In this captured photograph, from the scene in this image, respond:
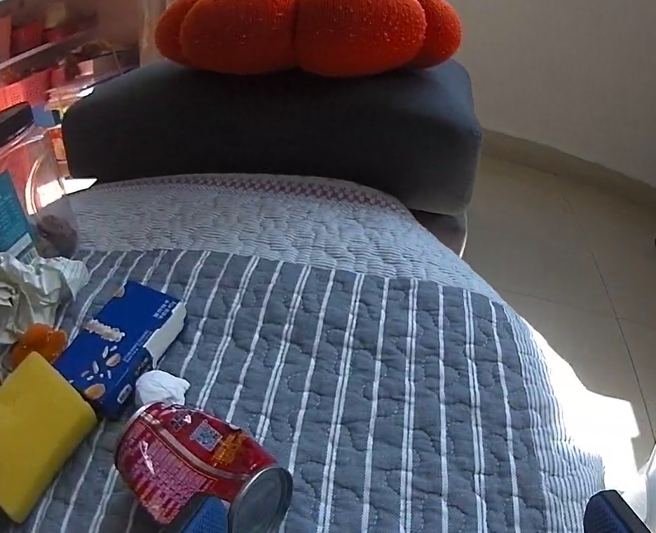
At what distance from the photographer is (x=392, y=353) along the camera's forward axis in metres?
0.272

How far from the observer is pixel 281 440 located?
223 millimetres

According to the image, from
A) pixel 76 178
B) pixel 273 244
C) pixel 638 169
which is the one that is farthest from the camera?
pixel 638 169

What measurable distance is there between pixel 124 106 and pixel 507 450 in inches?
21.11

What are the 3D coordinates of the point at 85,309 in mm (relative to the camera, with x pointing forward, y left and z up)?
(299, 190, -22)

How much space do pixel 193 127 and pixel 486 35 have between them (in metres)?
1.058

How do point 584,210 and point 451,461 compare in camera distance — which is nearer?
point 451,461

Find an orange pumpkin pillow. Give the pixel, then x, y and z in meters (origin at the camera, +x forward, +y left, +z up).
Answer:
[306,24], at (0.356, 0.029, 0.226)

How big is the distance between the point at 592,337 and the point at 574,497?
0.594 meters

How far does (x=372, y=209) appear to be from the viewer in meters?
0.422

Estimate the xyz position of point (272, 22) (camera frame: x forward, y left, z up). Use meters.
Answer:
(0.354, 0.060, 0.229)

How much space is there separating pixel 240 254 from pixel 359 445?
185mm

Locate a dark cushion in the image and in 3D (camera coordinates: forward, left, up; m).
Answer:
[278,132], at (0.443, 0.055, 0.143)

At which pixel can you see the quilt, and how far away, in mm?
(404, 405), 241 mm

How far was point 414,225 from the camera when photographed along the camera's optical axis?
409 mm

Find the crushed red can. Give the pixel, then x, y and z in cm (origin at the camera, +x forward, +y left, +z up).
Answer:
[201, 461], at (18.2, 6.2, -8.7)

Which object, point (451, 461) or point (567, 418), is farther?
point (567, 418)

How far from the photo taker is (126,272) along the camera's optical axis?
331mm

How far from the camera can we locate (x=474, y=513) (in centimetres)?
18.5

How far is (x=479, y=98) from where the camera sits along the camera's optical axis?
1.256 metres

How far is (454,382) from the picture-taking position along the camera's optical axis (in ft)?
0.840
